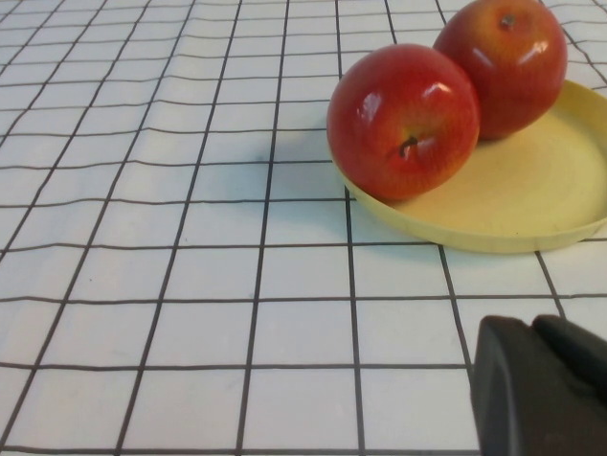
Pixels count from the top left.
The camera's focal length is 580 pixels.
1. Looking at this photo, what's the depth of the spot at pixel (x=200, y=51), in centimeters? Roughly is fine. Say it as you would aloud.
Fifty-one centimetres.
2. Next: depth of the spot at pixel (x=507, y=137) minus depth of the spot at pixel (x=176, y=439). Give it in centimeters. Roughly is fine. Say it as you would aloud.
Fourteen centimetres.
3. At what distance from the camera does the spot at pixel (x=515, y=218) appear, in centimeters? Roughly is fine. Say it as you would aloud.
Thirty-two centimetres.
